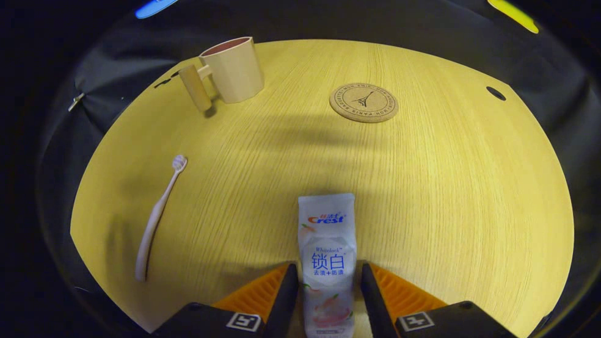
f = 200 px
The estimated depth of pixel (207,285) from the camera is 5.5 in.
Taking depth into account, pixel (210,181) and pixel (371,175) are 6.8 in apart.
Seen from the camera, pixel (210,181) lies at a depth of 8.1 in.
